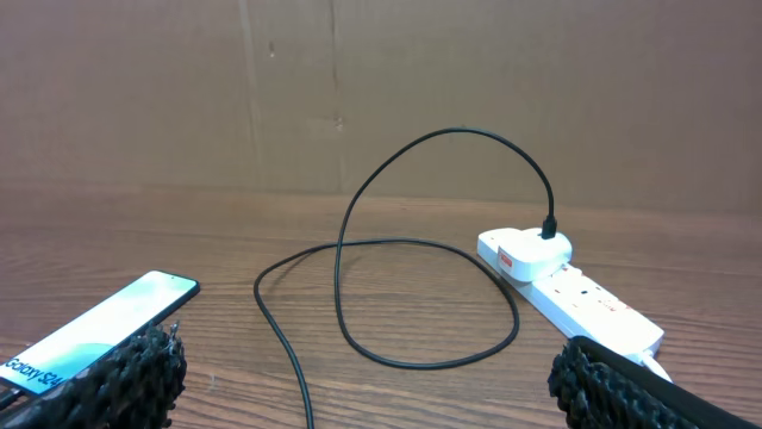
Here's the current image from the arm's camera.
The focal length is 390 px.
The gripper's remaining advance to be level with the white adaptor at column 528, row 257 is 9.8 inches.
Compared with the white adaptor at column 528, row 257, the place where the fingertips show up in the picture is lower.
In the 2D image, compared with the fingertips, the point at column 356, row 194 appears higher.
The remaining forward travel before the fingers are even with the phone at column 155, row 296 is 10.0 inches.
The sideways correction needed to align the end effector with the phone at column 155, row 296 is 9.2 inches to the left.
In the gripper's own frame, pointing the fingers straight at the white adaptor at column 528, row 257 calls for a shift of 5.6 inches to the right and 4.8 inches down.
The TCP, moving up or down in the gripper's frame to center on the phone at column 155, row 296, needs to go 6.9 inches down.
